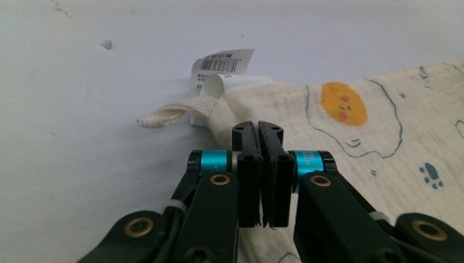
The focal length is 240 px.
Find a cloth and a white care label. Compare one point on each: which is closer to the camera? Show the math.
Cloth: pixel (384, 119), depth ~ 16.4 cm
White care label: pixel (228, 63), depth ~ 12.0 cm
Compare the depths: 12.0 < 16.4
Closer: white care label
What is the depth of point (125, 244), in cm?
5.0
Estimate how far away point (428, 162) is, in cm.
15.4
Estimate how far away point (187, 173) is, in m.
0.080
